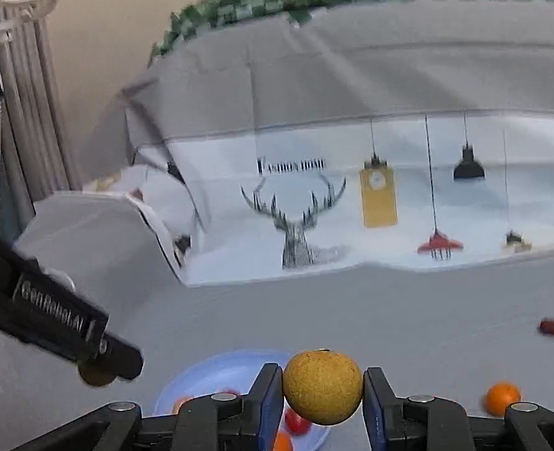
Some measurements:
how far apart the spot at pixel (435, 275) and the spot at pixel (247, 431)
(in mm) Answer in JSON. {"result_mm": 653}
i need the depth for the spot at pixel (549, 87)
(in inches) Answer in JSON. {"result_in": 27.6}
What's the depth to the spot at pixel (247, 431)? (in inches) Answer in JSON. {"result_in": 3.6}
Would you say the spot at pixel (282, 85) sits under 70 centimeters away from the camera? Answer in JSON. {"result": false}
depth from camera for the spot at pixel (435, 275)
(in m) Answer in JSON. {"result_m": 0.693}
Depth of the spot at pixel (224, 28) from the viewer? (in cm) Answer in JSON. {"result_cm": 88.1}
